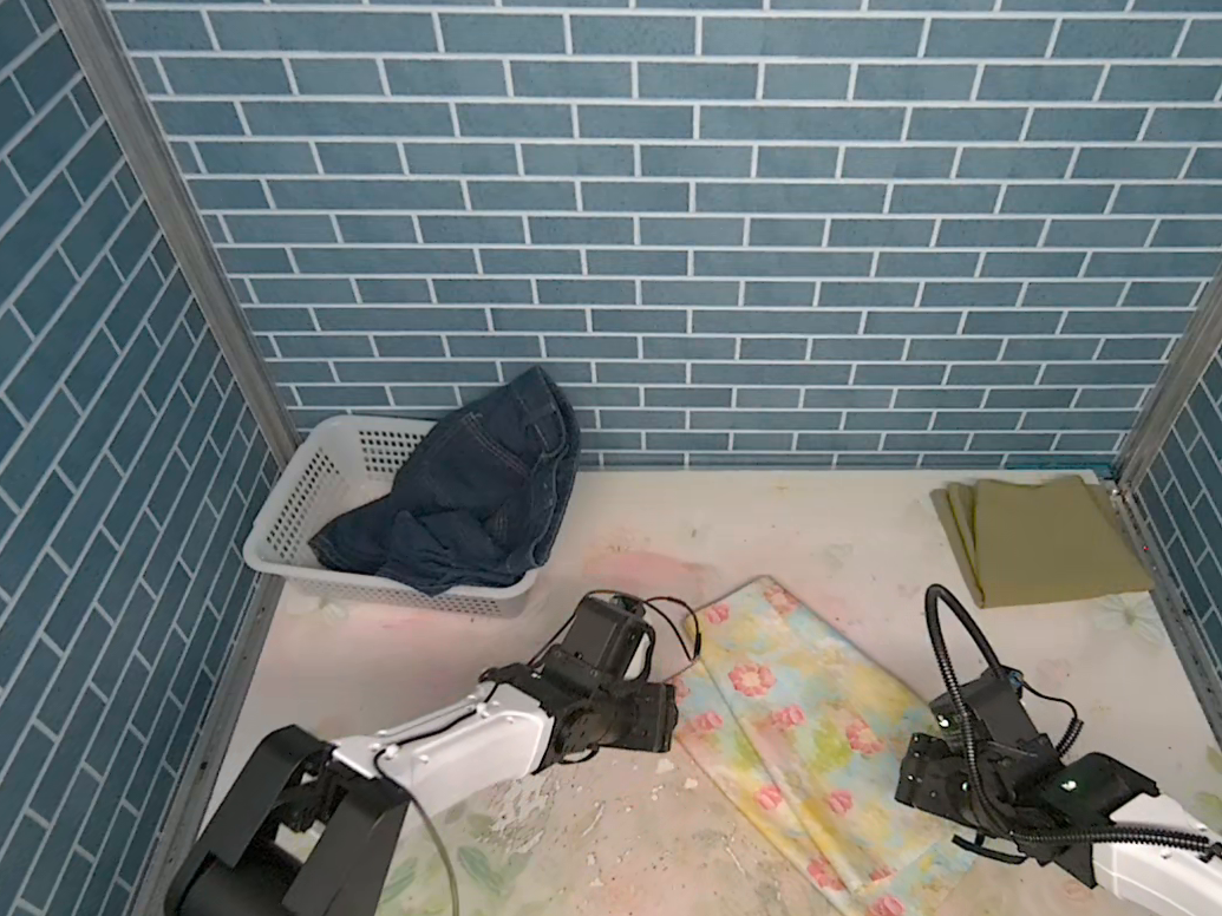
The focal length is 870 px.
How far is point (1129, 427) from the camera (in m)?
1.235
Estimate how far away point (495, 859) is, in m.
0.884
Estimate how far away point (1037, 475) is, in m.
1.265
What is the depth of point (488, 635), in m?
1.064
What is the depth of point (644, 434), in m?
1.244
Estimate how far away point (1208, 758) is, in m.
0.972
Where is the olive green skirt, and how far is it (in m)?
(1063, 538), 1.132 m
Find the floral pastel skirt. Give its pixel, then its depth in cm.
(825, 737), 96.1 cm
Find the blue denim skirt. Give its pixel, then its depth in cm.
(488, 490), 116.5 cm
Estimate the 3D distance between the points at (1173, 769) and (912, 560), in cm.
38.2
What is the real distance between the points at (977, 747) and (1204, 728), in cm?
50.9
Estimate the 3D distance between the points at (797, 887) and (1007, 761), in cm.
31.0
